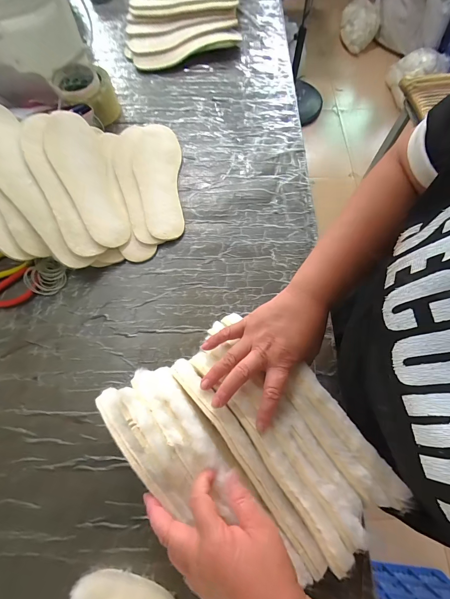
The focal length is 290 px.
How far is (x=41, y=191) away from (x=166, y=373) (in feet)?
1.132

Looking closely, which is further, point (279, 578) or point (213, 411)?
point (213, 411)

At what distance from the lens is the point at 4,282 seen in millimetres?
487

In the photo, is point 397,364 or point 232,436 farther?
point 232,436

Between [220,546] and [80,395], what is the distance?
0.280m

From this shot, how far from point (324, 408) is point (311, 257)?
0.172 m

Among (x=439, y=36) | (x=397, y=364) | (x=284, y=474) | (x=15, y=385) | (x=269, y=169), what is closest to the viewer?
(x=397, y=364)

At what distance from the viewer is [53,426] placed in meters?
0.412

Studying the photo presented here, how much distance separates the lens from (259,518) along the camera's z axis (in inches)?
10.47

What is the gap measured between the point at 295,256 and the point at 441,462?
352 mm

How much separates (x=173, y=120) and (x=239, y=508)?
2.199 ft

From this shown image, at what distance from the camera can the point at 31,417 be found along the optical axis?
417 mm

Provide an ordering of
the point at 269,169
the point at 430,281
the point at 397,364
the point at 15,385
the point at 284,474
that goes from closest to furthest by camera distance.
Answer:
the point at 430,281, the point at 397,364, the point at 284,474, the point at 15,385, the point at 269,169

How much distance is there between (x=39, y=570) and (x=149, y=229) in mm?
476

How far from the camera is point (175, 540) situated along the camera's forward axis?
0.273 meters

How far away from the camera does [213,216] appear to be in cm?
53.0

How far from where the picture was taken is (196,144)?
586mm

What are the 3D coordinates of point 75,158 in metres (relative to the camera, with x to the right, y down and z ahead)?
(-0.255, -0.241, 0.500)

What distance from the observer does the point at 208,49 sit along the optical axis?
63.1 centimetres

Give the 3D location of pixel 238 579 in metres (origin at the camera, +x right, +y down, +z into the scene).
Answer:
(0.011, 0.223, 0.235)

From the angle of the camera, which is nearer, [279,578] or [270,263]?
[279,578]

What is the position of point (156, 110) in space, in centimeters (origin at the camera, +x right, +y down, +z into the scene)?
(-14.4, -39.7, 61.0)

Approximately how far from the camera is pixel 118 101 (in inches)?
24.25
